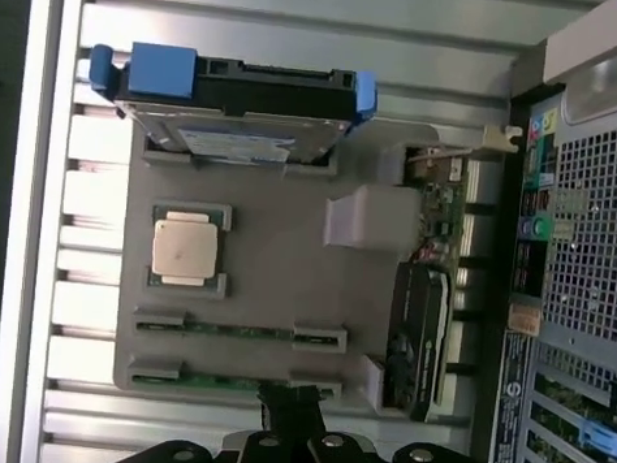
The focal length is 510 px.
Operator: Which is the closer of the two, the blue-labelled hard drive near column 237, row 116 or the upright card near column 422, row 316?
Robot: the blue-labelled hard drive
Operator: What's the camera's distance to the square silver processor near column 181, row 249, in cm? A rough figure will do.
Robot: around 34 centimetres
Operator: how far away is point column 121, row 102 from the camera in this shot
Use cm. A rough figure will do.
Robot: around 21 centimetres
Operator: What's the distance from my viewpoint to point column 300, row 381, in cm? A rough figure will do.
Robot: around 35 centimetres
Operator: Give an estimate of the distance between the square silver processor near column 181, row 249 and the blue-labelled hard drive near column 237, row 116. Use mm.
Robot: around 152 millimetres
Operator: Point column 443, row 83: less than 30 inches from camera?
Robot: yes
